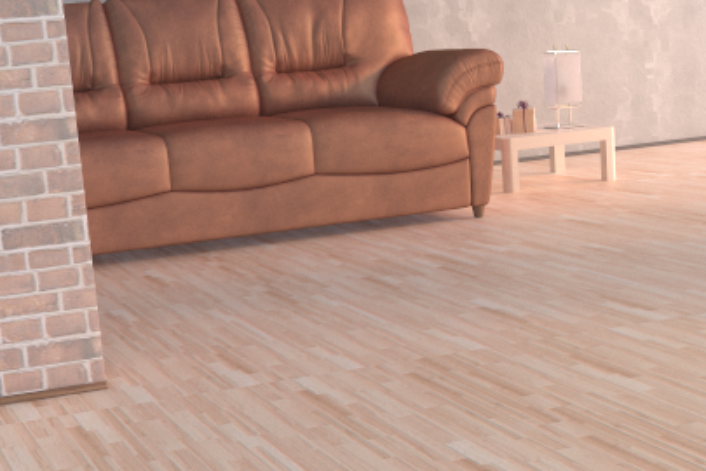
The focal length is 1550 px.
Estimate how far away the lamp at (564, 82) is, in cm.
706.2
